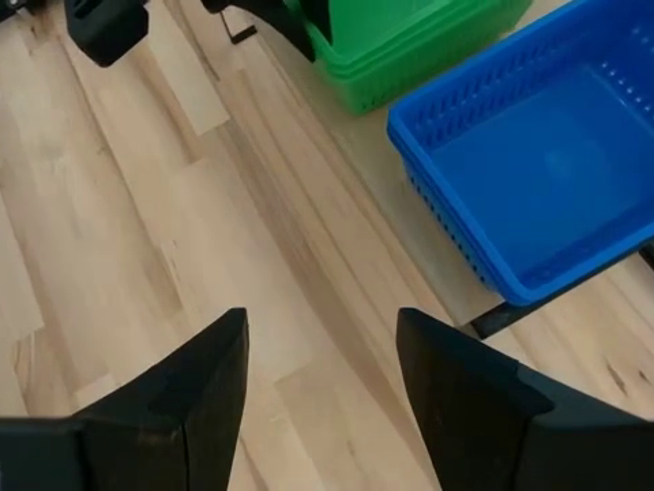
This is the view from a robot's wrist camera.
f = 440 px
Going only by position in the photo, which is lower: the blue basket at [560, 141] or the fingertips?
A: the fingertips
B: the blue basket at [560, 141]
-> A
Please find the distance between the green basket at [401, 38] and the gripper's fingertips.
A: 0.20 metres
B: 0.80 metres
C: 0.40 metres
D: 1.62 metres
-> A
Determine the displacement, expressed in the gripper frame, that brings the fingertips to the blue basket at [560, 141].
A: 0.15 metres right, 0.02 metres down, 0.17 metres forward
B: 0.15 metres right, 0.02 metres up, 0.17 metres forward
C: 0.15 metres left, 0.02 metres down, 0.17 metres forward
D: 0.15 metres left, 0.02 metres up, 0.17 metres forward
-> B
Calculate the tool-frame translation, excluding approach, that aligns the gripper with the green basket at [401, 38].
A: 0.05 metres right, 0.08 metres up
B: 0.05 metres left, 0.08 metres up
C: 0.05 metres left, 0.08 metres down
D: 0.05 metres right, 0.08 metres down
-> A
